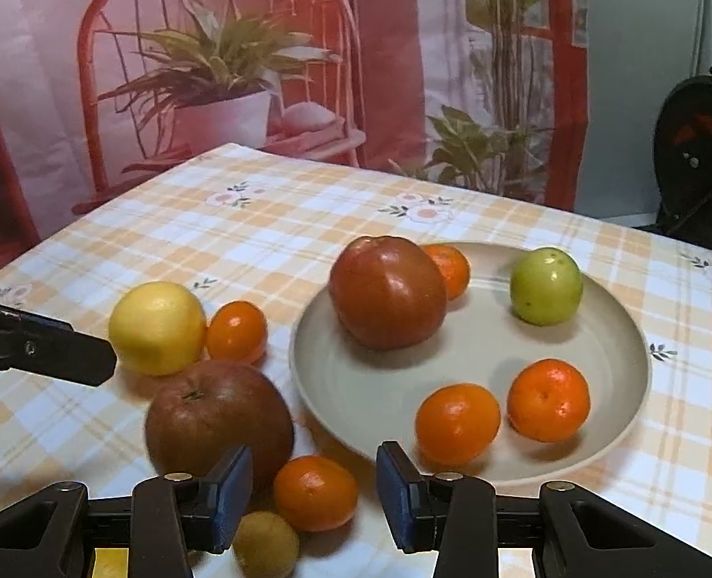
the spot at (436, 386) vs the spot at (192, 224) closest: spot at (436, 386)
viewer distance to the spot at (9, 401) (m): 0.28
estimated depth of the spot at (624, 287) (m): 0.34
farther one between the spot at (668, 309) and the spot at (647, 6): spot at (647, 6)
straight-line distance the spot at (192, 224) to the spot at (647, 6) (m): 1.43
